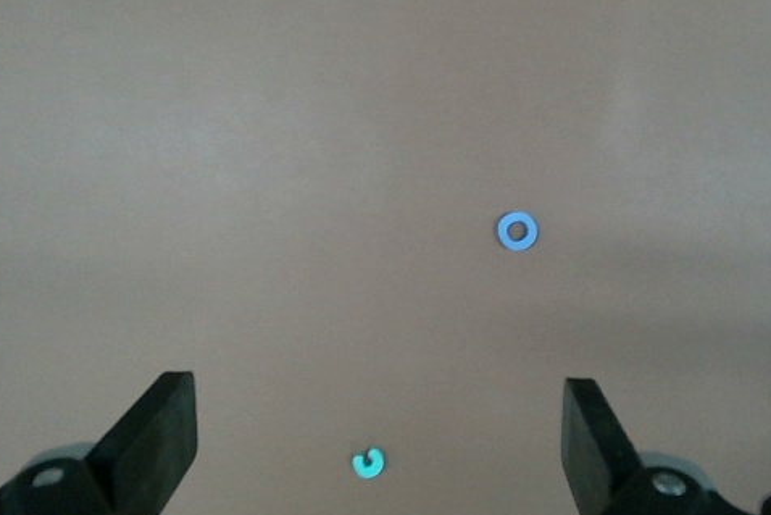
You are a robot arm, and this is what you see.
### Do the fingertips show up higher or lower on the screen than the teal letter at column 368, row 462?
In the photo, the fingertips appear higher than the teal letter at column 368, row 462.

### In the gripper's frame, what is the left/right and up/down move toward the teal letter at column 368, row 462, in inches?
It's 1.3 in left and 8.6 in down in the gripper's frame.

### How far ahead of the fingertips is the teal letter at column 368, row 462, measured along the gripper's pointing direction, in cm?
Close to 35.2 cm.

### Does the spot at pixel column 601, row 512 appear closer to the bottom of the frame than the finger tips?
Yes.

